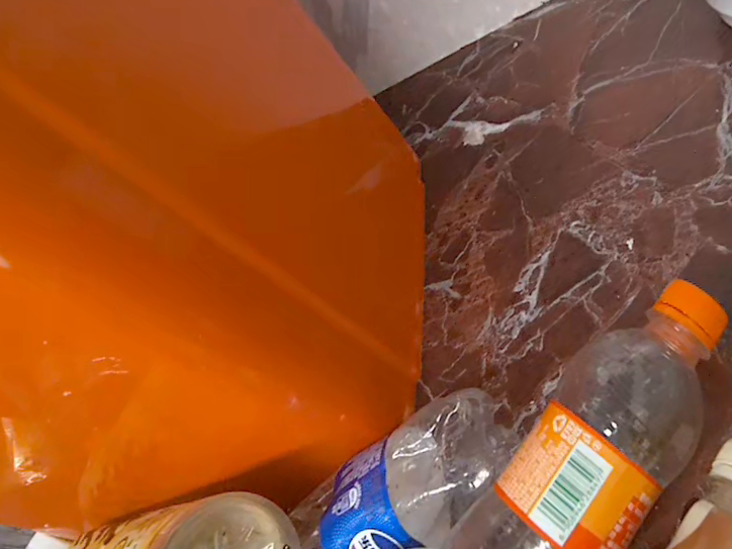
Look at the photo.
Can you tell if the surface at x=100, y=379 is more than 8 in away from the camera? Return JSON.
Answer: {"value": true}
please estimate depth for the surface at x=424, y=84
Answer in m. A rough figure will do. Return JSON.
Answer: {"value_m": 0.56}
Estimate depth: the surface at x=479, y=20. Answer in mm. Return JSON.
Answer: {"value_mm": 548}
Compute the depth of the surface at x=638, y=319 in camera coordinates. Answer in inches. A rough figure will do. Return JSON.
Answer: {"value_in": 13}
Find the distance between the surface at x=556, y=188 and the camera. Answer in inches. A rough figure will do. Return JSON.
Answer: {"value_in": 16}
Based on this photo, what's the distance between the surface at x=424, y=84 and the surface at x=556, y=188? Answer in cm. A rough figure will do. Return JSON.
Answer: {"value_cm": 19}
